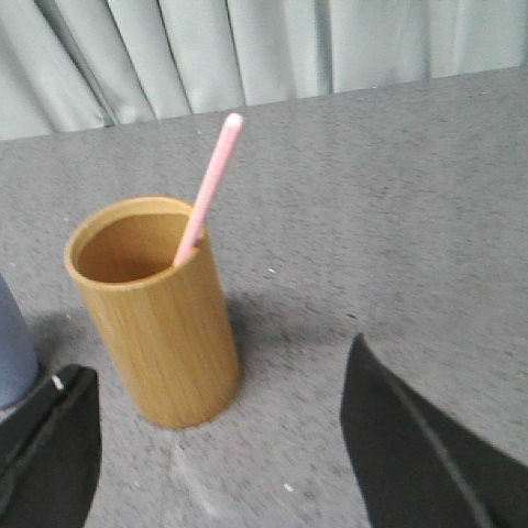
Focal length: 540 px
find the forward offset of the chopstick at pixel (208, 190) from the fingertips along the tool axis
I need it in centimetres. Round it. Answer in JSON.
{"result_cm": 15}

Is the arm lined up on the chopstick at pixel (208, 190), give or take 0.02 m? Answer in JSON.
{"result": true}

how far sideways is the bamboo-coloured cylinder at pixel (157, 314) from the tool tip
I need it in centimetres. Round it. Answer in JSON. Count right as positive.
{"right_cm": -3}

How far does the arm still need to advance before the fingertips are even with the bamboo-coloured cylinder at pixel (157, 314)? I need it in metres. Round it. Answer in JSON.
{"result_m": 0.16}

